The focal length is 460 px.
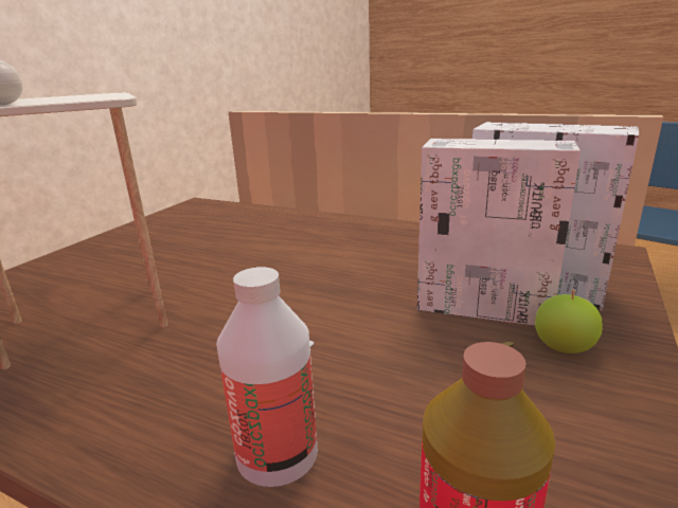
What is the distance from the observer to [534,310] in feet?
1.71

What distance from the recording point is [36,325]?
573mm

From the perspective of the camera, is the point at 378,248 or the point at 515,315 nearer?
the point at 515,315

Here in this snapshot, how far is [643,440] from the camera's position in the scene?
0.37 meters

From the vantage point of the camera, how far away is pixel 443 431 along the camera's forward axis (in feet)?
0.79

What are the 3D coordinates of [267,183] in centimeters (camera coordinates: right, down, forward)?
(-18.7, -18.4, 120.9)

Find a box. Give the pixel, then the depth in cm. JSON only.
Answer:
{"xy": [494, 225], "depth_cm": 49.9}

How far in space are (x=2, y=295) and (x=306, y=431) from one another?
55.2cm

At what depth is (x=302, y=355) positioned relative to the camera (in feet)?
1.04

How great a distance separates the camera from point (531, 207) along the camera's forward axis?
0.48 meters

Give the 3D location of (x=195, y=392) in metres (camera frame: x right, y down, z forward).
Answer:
(-0.138, 0.133, 0.444)

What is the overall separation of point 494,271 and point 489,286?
0.02 meters

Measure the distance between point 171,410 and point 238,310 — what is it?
0.577ft

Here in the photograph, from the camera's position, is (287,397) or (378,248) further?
(378,248)

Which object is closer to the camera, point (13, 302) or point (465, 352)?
point (465, 352)

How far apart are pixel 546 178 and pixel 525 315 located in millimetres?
159

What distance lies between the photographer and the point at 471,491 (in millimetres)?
229

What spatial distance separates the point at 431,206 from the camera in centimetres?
51.4

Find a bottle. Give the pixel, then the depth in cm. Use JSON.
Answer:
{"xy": [268, 382], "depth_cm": 30.6}
